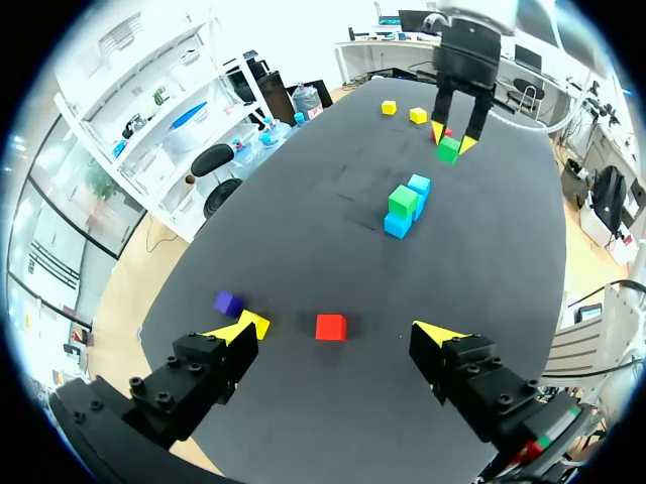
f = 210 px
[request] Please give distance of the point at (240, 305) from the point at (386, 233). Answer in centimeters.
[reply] Looks like 24.7 centimeters.
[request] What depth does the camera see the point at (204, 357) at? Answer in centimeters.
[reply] Estimated at 6.0 centimeters.
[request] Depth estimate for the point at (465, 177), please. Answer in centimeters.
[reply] Looks like 32.2 centimeters.
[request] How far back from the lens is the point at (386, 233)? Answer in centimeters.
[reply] Close to 30.7 centimeters.
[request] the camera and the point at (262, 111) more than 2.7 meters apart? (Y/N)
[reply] N
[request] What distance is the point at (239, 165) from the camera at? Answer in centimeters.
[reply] That's 121.4 centimeters.
